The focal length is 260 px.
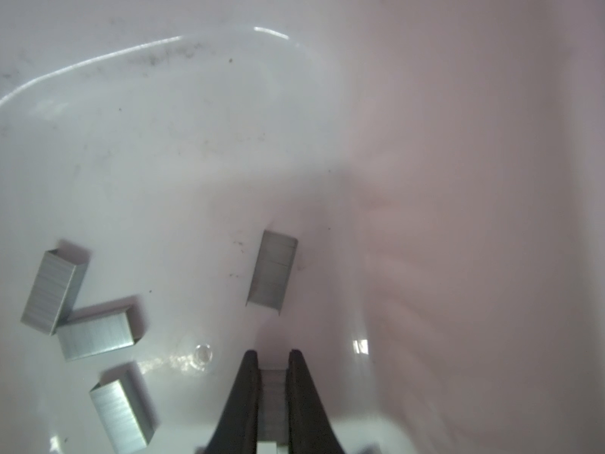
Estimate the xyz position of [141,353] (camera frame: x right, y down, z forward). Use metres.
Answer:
(-0.062, 0.046, 0.093)

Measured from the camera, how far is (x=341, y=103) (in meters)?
0.09

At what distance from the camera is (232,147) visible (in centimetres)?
9.0

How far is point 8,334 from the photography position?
0.09 meters

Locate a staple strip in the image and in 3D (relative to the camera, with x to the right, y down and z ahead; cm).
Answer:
(273,390), at (-1.1, 5.5, 9.2)

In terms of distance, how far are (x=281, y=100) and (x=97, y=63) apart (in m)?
0.07

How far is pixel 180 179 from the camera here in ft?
0.29

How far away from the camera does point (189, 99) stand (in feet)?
0.28

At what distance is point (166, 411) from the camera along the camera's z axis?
3.81 inches

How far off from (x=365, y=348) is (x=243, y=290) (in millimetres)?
51

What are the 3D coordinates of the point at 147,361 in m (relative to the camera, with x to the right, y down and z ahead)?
(-0.060, 0.049, 0.094)

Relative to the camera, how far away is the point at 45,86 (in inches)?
3.11

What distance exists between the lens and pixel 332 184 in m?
0.09

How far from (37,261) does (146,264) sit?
0.132 feet

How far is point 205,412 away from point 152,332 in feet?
0.12
